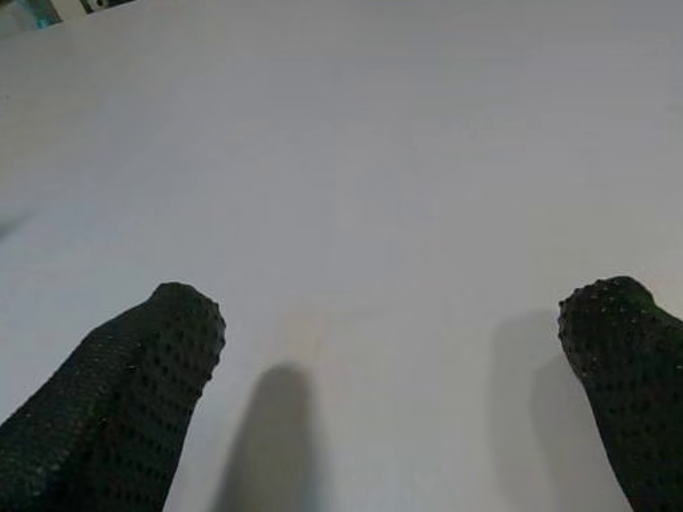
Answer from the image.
Question: Could you check which is nearer to the camera, point 352,373 or point 42,428?
Answer: point 42,428

Question: Could you check which is nearer to the camera, point 402,375 or point 516,463?
Answer: point 516,463

Question: Could you check which is nearer to the camera, point 423,323 or point 389,495?
Answer: point 389,495

